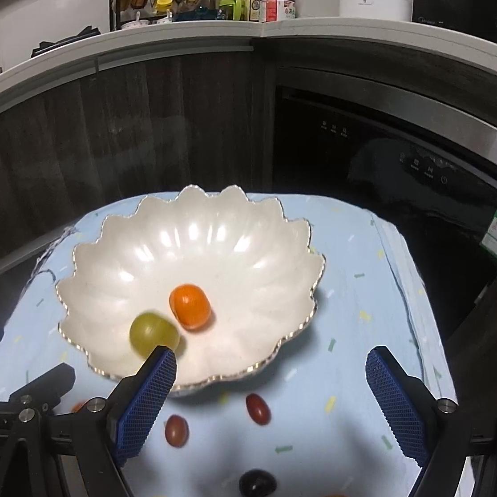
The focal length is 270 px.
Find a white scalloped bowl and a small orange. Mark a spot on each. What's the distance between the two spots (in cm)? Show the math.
White scalloped bowl: pixel (258, 272), depth ~ 33.0 cm
Small orange: pixel (189, 302), depth ~ 25.1 cm
Difference across the image ~ 6.9 cm
Depth difference = 33.0 - 25.1 = 7.9 cm
Straight-line distance = sqrt(difference across the image**2 + depth difference**2) = sqrt(6.9**2 + 7.9**2) = 10.5 cm
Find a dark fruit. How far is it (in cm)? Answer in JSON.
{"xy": [258, 483], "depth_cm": 15.6}
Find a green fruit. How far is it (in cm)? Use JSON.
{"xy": [151, 330], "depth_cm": 22.0}
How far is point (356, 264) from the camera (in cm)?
35.1
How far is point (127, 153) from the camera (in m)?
0.50
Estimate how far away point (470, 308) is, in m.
0.38
